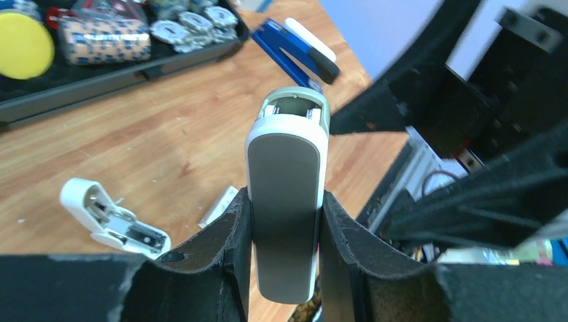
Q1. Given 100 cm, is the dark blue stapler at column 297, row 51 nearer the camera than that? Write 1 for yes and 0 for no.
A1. 1

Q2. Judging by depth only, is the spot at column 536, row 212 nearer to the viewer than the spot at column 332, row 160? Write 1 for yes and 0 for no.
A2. 1

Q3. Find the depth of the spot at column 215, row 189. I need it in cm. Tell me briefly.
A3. The spot at column 215, row 189 sits about 36.0 cm away.

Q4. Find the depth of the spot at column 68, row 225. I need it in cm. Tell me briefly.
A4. The spot at column 68, row 225 sits about 26.3 cm away.

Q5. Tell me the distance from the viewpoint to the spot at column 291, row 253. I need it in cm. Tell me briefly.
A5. 13.8 cm or so.

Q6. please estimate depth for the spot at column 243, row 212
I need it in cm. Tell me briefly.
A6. Close to 11.3 cm.

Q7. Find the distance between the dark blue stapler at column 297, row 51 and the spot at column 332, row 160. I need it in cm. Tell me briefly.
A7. Best guess: 18.1 cm.

